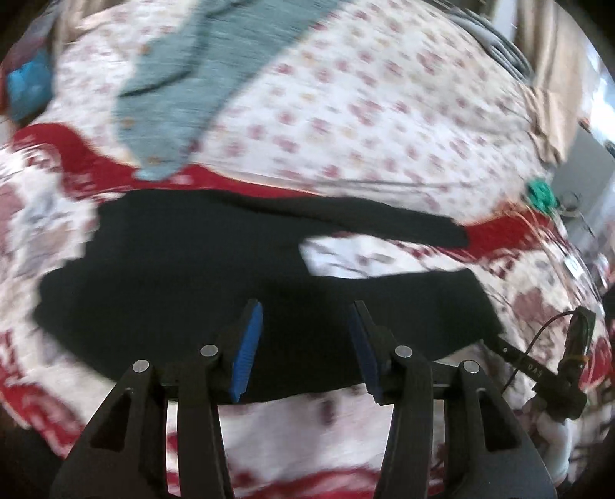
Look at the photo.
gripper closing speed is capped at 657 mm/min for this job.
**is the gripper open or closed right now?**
it's open

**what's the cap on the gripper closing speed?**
657 mm/min

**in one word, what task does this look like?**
folding

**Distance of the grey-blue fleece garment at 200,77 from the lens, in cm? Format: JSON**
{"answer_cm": 31.8}

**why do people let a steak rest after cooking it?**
resting helps the meat hold onto its juices so less runs out when you cut it.

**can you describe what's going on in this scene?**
a black garment is spread out on a red and white patterned blanket, with a two-jaw black gripper in front of it and another black device touching the fabric on the right. behind it there's a white cover with a reddish floral print and a grey-blue cloth draped over it. a small green bundle and some thin cords sit off to the right.

